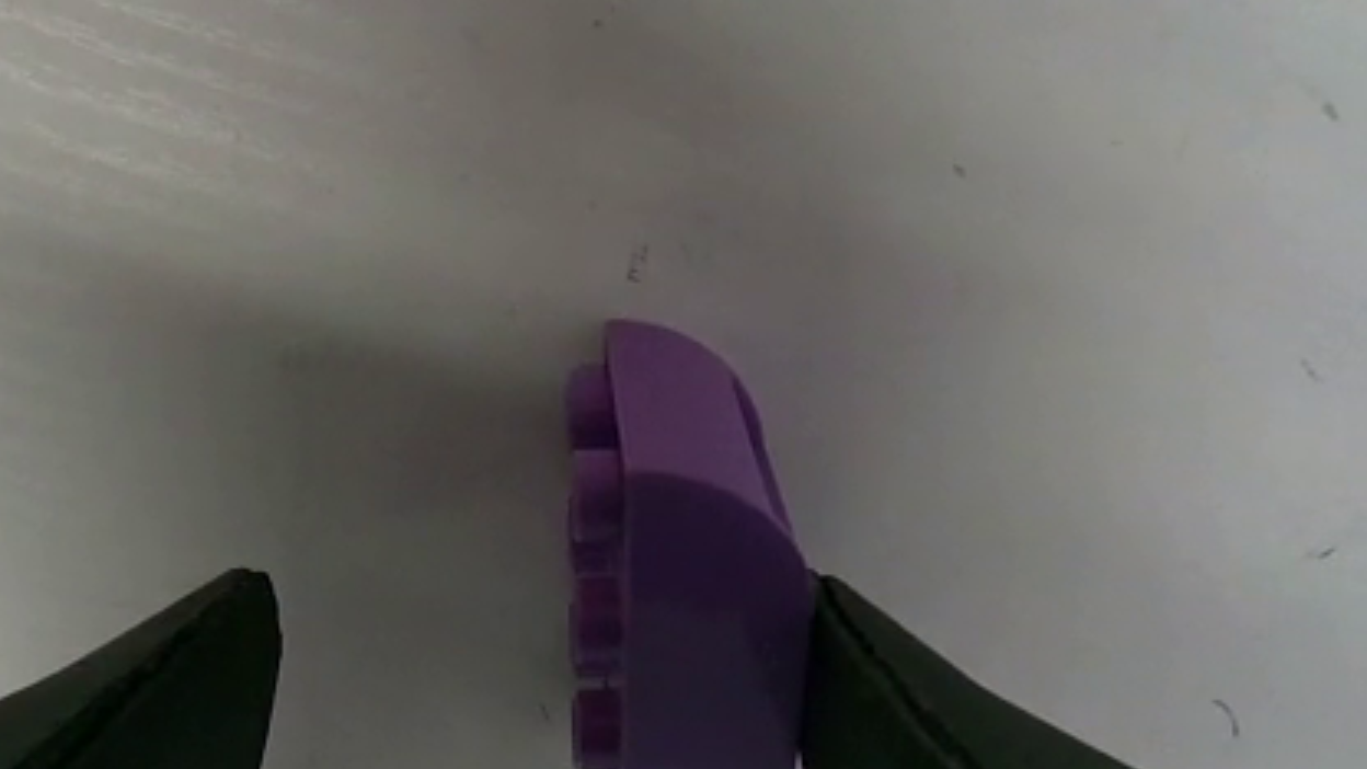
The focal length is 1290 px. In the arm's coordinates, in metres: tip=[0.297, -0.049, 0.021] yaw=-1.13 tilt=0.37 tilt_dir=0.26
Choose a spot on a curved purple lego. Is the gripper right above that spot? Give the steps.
Curved purple lego: pixel (691, 599)
Spot straight below the gripper: (528, 541)
Gap right in the image: about 0.015 m
Gap up in the image: about 0.014 m, after correcting for the viewing angle (in raw pixels, the point is below the landing spot)
Image right, in the arm's axes = (cos(yaw), sin(yaw)) = (cos(-1.13), sin(-1.13)) = (0.427, -0.904)
Image up, in the arm's axes = (-sin(yaw), cos(yaw)) = (0.904, 0.427)
Move = gap right * image right + gap up * image up = 0.015 * (0.427, -0.904) + 0.014 * (0.904, 0.427) = (0.019, -0.008) m
Target = tip + move = (0.297, -0.049) + (0.019, -0.008) = (0.316, -0.057) m
Distance to move = sqrt(0.019^2 + (-0.008)^2) = 0.021 m
Lined up (within 0.02 m)? 0.021 >= 0.02, so no
